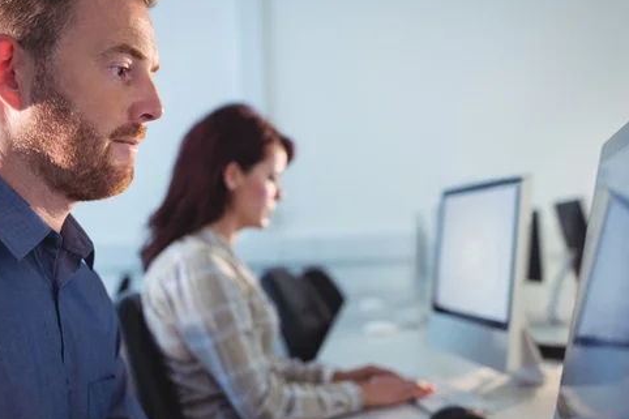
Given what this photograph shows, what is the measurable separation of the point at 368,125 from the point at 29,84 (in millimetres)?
2943

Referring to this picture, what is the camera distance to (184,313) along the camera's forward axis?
1.22 meters

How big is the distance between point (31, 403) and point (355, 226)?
296 cm

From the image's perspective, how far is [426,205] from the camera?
357cm

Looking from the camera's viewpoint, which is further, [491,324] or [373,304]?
[373,304]

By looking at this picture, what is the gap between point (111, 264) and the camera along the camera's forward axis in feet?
11.6

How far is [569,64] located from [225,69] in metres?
2.03

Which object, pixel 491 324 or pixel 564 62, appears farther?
pixel 564 62

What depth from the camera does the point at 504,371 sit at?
4.16 feet

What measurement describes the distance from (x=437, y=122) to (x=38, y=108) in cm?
304

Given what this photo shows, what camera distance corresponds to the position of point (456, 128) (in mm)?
3530

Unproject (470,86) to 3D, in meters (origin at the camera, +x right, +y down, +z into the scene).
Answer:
(0.92, -0.73, 3.53)

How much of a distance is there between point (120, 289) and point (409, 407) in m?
2.07

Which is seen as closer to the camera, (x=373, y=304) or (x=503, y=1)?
(x=373, y=304)

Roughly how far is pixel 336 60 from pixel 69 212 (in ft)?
9.60

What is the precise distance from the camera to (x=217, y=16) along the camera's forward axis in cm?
357

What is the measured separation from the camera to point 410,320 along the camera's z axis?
2.29m

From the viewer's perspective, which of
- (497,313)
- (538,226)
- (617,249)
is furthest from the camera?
(538,226)

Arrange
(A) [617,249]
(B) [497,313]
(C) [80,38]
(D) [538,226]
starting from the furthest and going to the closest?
(D) [538,226]
(B) [497,313]
(C) [80,38]
(A) [617,249]

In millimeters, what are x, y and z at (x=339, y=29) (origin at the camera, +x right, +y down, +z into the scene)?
(153, -1093, 3591)

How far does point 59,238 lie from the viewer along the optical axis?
800mm

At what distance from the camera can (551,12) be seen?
349cm

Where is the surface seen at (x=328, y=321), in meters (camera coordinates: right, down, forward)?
(0.06, 0.51, 2.63)
